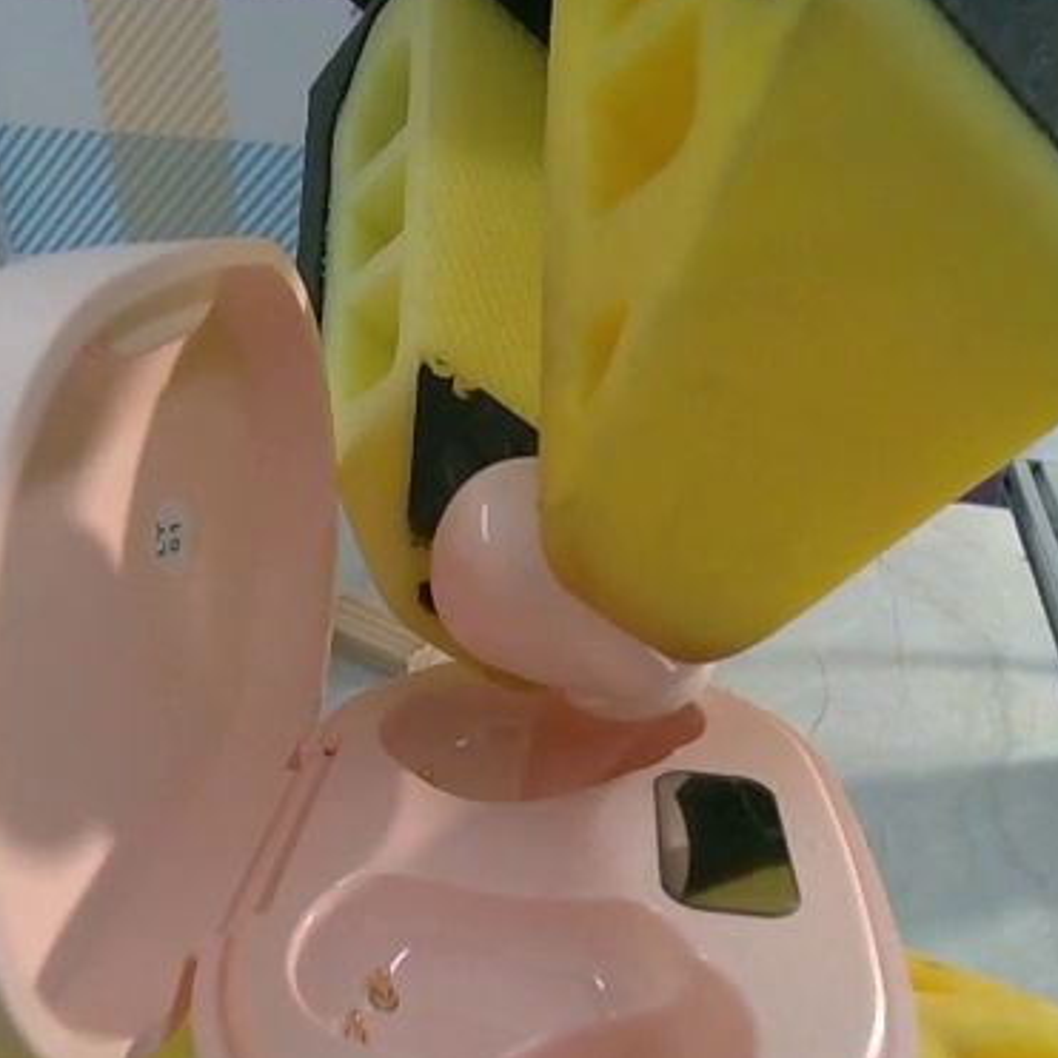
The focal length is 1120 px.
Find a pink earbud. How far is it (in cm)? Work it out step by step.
Location: (509, 614)
Edge pixels: (454, 500), (635, 717)
Apparent size = √((635 - 454)² + (717 - 500)²) = 283 px
Real size ≈ 1.9 cm
Depth = focal length · real size / apparent size = 1120 · 1.9 / 283 = 7.5 cm
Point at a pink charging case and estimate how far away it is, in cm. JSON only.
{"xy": [534, 973], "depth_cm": 7.5}
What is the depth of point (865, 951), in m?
0.077
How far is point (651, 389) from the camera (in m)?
0.063
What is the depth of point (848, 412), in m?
0.065
